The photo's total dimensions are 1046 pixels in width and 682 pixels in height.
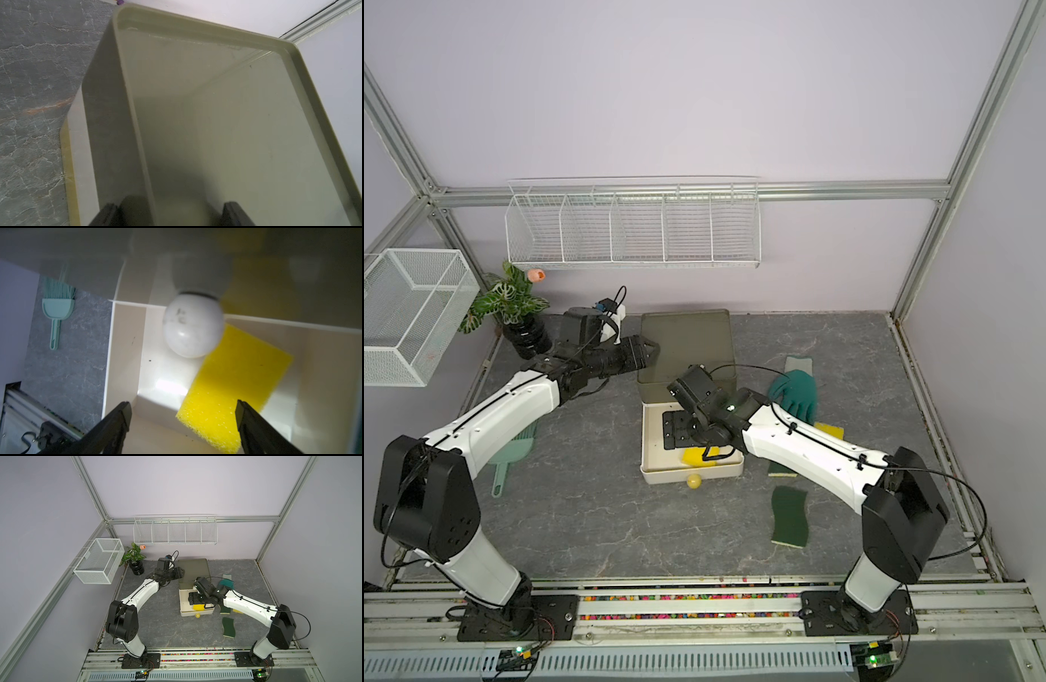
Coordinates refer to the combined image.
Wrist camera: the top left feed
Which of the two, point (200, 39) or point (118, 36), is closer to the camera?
point (118, 36)

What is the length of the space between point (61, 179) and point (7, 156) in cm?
6.2

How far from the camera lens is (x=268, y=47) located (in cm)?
18.2

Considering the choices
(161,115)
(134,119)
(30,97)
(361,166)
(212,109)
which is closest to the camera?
(134,119)

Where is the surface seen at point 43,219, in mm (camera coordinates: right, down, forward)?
(-154, 111, 214)

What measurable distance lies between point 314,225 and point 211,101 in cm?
11.1

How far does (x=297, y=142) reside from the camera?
0.17 m

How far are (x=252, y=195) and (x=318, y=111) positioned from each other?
121 mm

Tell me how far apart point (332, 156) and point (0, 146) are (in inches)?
13.30

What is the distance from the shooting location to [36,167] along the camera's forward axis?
8.74 inches

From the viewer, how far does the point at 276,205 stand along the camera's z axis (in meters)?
0.13

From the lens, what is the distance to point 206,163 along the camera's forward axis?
4.37 inches

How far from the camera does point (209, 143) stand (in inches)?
4.54

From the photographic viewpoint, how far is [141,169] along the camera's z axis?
0.246ft

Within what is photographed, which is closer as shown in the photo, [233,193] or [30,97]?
[233,193]

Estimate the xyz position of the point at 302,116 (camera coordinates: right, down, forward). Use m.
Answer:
(0.106, 0.002, 0.184)

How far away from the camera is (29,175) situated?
0.709 feet
